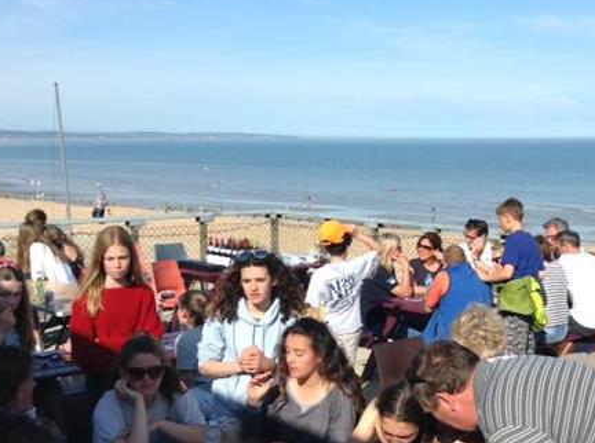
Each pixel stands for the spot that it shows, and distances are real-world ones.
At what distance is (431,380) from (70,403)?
8.10 feet

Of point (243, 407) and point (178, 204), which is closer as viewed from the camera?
point (243, 407)

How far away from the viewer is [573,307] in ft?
24.5

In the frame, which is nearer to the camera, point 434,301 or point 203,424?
point 203,424

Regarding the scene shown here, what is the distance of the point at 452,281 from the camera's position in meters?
6.78

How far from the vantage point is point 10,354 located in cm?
414

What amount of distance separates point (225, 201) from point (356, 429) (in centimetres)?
3840

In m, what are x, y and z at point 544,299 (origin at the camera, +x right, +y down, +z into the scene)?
(1.97, 0.62, 7.13)

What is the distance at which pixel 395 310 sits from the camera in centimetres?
809

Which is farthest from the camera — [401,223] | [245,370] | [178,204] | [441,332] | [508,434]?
[178,204]

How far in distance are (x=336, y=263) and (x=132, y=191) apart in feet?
142

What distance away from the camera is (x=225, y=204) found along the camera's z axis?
39.0 metres

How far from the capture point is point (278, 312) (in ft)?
17.1

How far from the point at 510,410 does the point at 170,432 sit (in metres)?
2.00

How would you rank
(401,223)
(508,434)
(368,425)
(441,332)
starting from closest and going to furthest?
(508,434), (368,425), (441,332), (401,223)

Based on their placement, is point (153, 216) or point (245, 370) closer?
point (245, 370)

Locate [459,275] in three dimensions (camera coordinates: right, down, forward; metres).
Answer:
(1.21, 0.41, 6.77)

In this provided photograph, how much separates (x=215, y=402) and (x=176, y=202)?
117ft

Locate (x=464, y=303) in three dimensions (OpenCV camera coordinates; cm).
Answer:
(124, 61, 666)

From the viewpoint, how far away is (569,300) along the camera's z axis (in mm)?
7466

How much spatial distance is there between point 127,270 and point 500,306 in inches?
116

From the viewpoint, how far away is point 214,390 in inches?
194

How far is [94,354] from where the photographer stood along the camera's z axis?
5.39m
